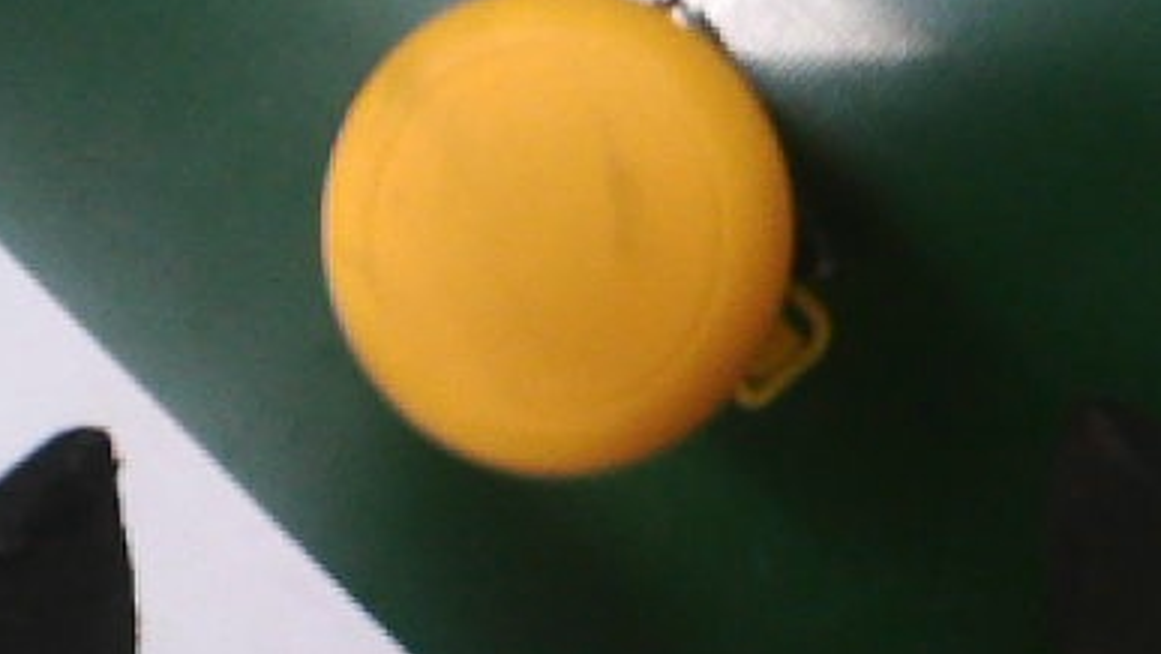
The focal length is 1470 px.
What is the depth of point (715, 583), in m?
0.186
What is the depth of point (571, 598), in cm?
18.9
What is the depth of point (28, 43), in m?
0.205
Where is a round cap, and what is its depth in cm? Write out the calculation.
Location: (553, 226)
Edge pixels: (328, 293), (787, 165)
Size in the image = sqrt((787 - 328)**2 + (293 - 165)**2) = 477 px
Actual size ~ 4.3 cm
Distance from the camera = focal length * actual size / size in the image = 1470 * 4.3 / 477 = 13.3 cm
